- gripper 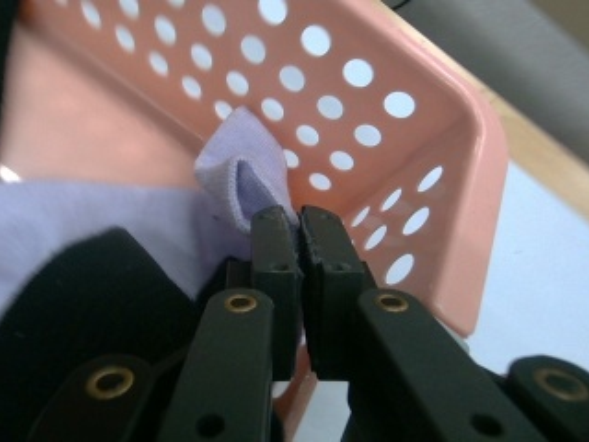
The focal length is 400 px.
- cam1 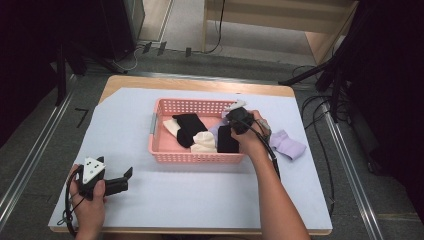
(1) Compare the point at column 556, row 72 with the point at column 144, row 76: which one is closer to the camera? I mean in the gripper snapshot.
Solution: point at column 144, row 76
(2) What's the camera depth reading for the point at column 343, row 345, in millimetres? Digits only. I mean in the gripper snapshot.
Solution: 79
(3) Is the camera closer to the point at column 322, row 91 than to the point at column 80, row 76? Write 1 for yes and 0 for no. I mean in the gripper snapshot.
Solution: 1
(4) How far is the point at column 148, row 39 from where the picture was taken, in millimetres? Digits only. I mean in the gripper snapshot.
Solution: 137
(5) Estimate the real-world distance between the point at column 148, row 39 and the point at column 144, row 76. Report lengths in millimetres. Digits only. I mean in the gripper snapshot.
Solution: 17
